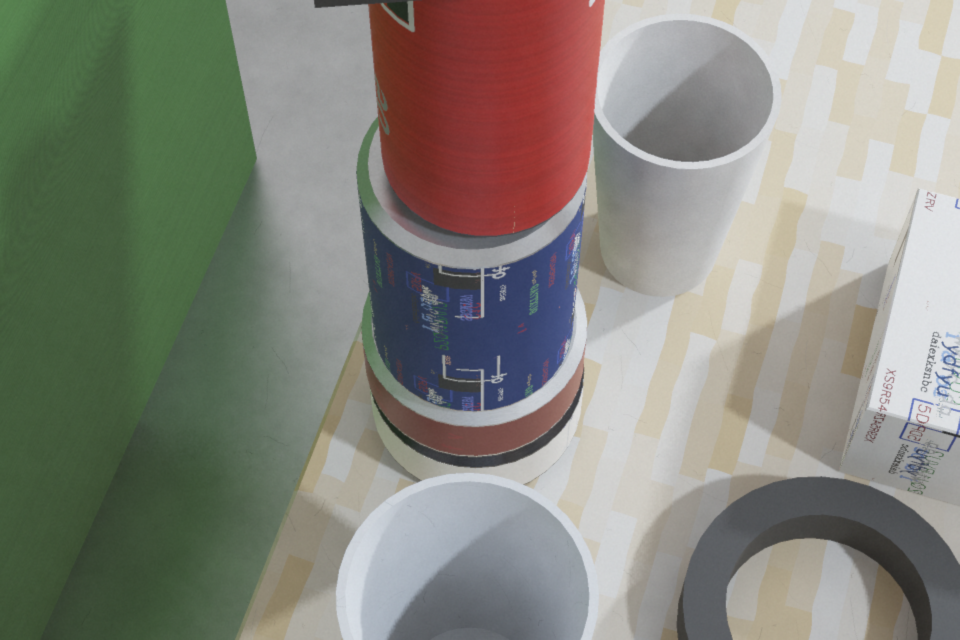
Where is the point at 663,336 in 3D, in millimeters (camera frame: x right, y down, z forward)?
(77, 7, 728)

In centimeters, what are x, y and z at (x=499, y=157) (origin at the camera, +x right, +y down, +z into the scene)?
(0.6, -4.6, 49.8)

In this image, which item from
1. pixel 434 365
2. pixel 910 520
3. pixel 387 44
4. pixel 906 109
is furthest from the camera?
pixel 906 109

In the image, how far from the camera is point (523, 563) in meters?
0.608

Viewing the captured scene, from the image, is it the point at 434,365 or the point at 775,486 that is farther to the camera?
the point at 775,486

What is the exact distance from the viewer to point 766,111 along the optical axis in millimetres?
660

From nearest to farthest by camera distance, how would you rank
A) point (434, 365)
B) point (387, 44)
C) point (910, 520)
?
point (387, 44) < point (434, 365) < point (910, 520)

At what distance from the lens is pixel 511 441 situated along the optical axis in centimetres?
65.3

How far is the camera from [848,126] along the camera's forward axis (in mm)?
781

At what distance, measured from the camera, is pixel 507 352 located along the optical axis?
23.34 inches

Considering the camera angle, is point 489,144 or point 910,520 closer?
point 489,144

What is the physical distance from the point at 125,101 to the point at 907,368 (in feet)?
2.598

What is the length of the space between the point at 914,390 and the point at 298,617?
0.249 metres

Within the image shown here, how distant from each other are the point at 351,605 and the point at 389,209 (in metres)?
0.129

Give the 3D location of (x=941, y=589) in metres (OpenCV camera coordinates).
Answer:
(0.172, 0.100, 0.649)

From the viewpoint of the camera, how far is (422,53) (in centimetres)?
46.4

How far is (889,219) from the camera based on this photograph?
0.757 meters

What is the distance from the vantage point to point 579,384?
0.671 metres

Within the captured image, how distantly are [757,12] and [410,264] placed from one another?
1.078 ft

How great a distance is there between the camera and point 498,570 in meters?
0.621

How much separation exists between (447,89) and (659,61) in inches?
9.10

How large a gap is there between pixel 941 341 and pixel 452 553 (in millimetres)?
205
